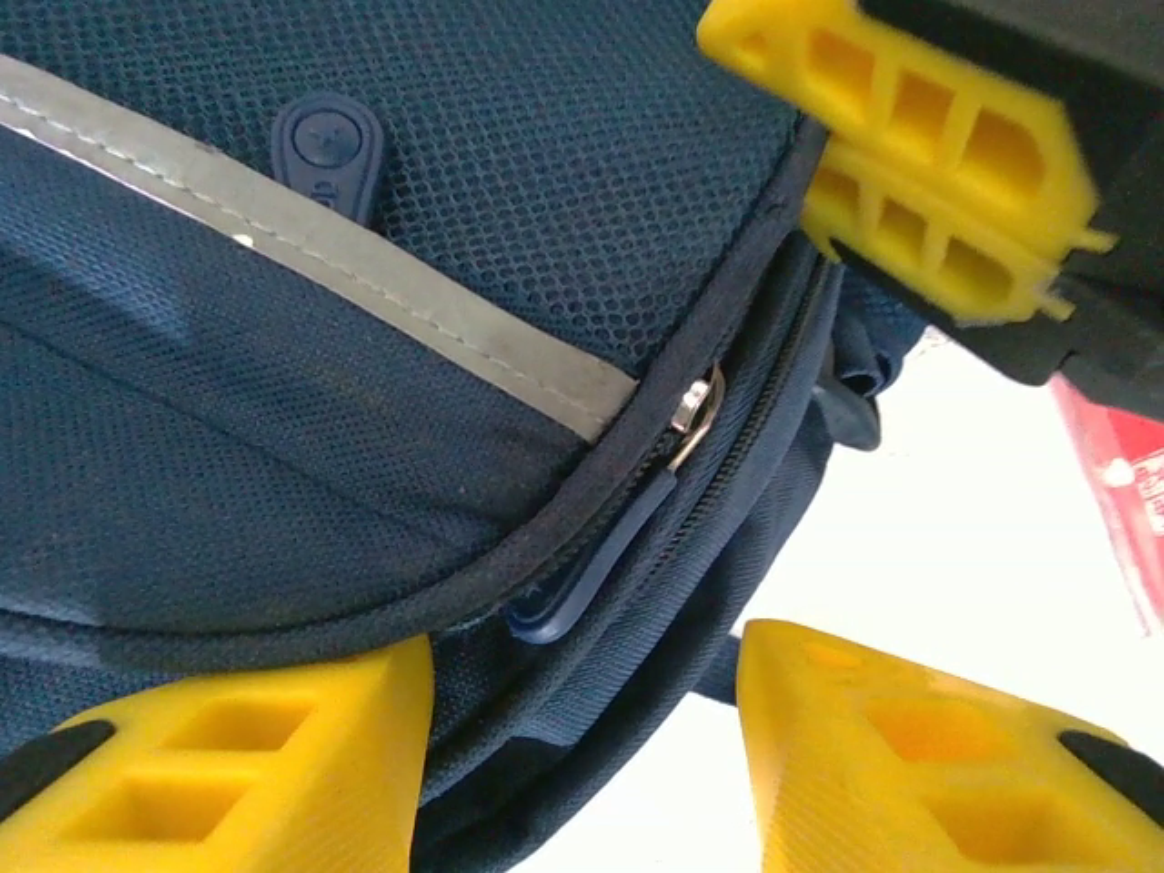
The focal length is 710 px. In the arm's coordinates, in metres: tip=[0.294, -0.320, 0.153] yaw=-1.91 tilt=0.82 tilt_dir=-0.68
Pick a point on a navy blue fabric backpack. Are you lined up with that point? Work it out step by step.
Navy blue fabric backpack: pixel (422, 317)
Going straight down, the gripper lands at: (586, 655)
Offset right in the image ~ -0.025 m
Offset up in the image ~ 0.039 m
Image right, in the arm's axes = (cos(yaw), sin(yaw)) = (cos(-1.91), sin(-1.91)) = (-0.333, -0.943)
Image up, in the arm's axes = (-sin(yaw), cos(yaw)) = (0.943, -0.333)
Move = offset right * image right + offset up * image up = -0.025 * (-0.333, -0.943) + 0.039 * (0.943, -0.333) = (0.045, 0.011) m
Goal = tip + move = (0.294, -0.320) + (0.045, 0.011) = (0.339, -0.309) m
Length of the move = sqrt(0.045**2 + 0.011**2) = 0.046 m
Lined up (within 0.02 m)? 0.046 >= 0.02, so no
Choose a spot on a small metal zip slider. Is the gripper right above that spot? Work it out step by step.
Small metal zip slider: pixel (542, 613)
Going straight down, the gripper lands at: (586, 655)
Offset right in the image ~ -0.007 m
Offset up in the image ~ 0.005 m
Image right, in the arm's axes = (cos(yaw), sin(yaw)) = (cos(-1.91), sin(-1.91)) = (-0.333, -0.943)
Image up, in the arm's axes = (-sin(yaw), cos(yaw)) = (0.943, -0.333)
Move = offset right * image right + offset up * image up = -0.007 * (-0.333, -0.943) + 0.005 * (0.943, -0.333) = (0.007, 0.005) m
Goal = tip + move = (0.294, -0.320) + (0.007, 0.005) = (0.301, -0.315) m
Length of the move = sqrt(0.007**2 + 0.005**2) = 0.009 m
Lined up (within 0.02 m)? 0.009 < 0.02, so yes
